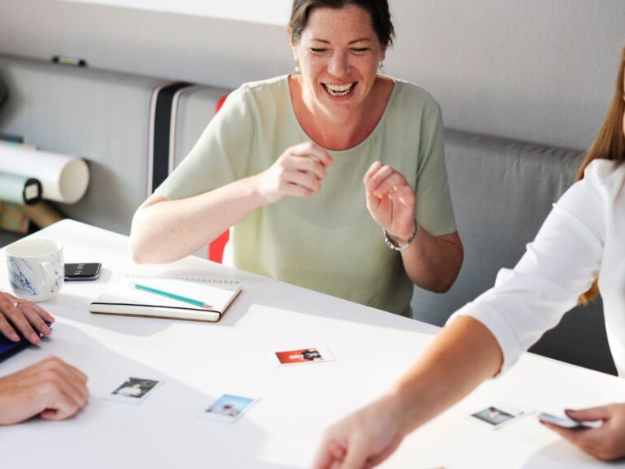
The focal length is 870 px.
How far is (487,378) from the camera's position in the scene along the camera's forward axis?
1.17 m

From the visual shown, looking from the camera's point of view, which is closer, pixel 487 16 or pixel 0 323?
pixel 0 323

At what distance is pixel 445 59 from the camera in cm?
237

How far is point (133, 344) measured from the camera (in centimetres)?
135

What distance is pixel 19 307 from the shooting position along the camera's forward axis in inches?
54.5

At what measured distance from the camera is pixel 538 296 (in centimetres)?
124

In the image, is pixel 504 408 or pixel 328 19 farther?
pixel 328 19

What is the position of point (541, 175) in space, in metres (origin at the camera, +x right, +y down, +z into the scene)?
(0.55, -0.14, 2.10)

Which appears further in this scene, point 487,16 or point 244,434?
point 487,16

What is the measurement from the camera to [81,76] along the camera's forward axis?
2850 mm

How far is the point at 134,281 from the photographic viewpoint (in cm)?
156

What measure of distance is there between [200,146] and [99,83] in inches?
45.7

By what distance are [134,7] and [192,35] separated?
0.80 ft

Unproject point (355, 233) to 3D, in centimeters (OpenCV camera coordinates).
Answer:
(9, 0, 181)

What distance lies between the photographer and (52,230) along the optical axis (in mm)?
1829

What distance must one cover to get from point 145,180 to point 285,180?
135 centimetres

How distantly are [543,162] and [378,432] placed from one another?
1.25 metres

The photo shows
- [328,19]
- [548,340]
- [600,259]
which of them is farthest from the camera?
[548,340]

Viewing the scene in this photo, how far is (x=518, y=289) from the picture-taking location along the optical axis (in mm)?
1238

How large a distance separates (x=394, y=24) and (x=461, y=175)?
50cm

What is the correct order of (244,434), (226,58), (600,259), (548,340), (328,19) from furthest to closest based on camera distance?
(226,58) → (548,340) → (328,19) → (600,259) → (244,434)

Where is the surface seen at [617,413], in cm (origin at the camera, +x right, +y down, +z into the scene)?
(38, 22, 109)

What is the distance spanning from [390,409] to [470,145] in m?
1.28
